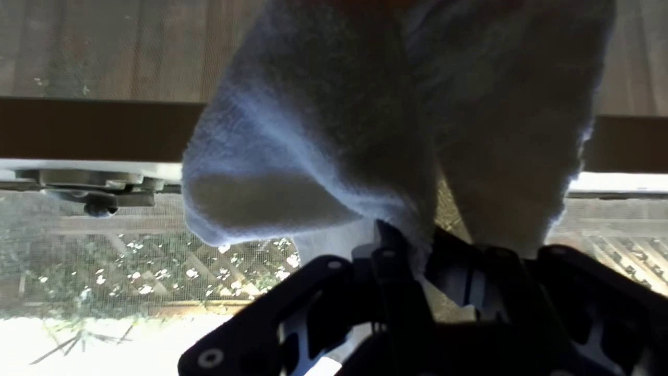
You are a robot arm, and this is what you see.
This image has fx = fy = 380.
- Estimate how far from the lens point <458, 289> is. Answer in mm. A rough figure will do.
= 137
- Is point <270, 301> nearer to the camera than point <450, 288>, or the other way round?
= point <270, 301>
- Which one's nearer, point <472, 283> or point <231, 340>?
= point <231, 340>
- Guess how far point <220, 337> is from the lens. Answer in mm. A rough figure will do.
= 90
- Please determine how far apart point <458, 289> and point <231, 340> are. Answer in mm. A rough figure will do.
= 83
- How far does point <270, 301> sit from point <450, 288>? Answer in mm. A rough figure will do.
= 70
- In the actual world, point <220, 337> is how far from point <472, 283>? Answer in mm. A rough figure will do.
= 84
